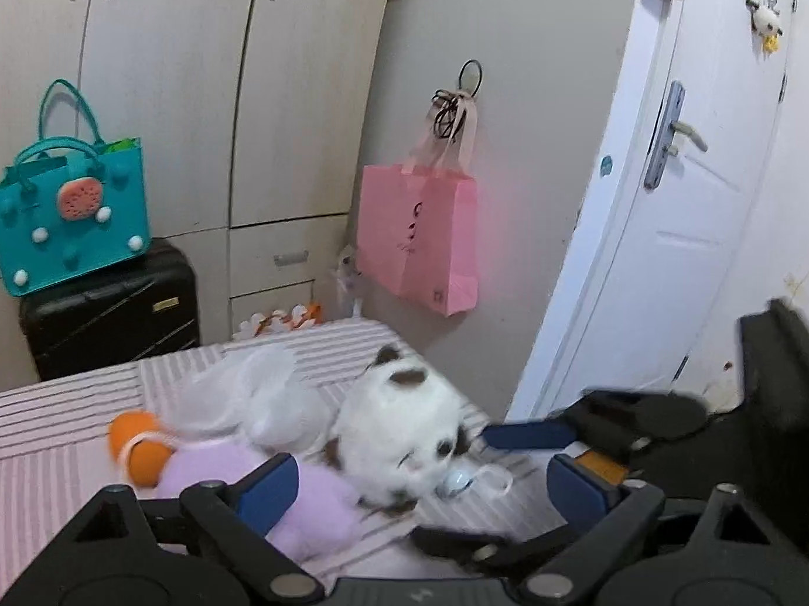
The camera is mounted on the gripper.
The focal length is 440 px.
Q1. If one person said the lilac plush near (321, 523) is left of the orange soft toy near (146, 459) and another said the orange soft toy near (146, 459) is left of the lilac plush near (321, 523), which claim would be right, the second claim or the first claim?
A1. the second claim

Q2. If the image's left-right axis were reversed, which side of the white plush near (396, 435) would the orange soft toy near (146, 459) be on: left or right?
A2. right

